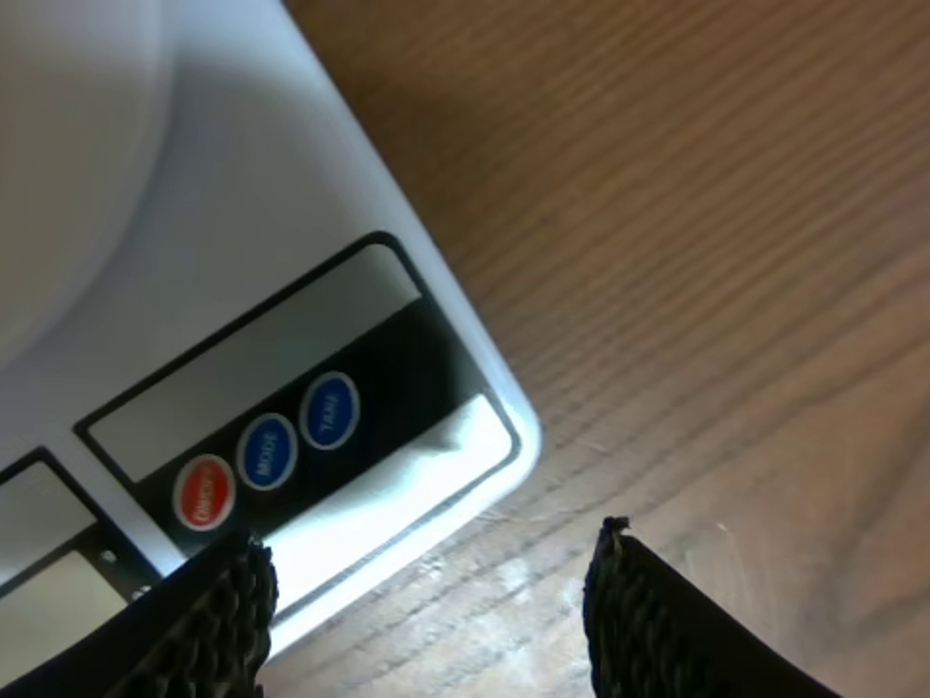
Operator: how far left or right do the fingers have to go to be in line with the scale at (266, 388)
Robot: Left by 3.1 cm.
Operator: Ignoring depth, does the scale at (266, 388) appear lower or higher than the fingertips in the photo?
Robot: Higher.
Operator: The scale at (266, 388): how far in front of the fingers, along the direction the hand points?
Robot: About 3.1 cm.
